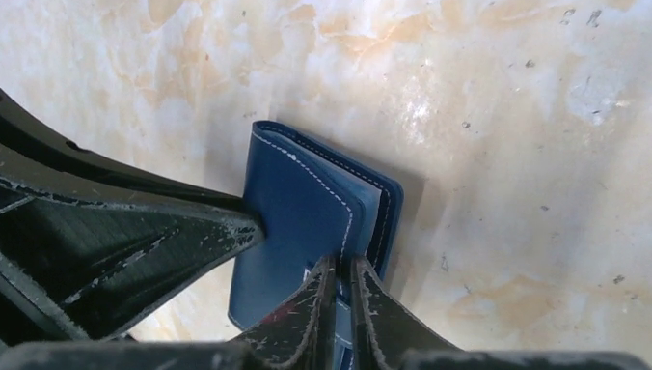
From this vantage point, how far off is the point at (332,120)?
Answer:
0.171 metres
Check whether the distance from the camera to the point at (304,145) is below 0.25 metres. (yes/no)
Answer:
yes
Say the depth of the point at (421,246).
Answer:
0.153 metres
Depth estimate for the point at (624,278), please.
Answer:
0.112 metres
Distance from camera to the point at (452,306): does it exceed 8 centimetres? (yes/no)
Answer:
yes
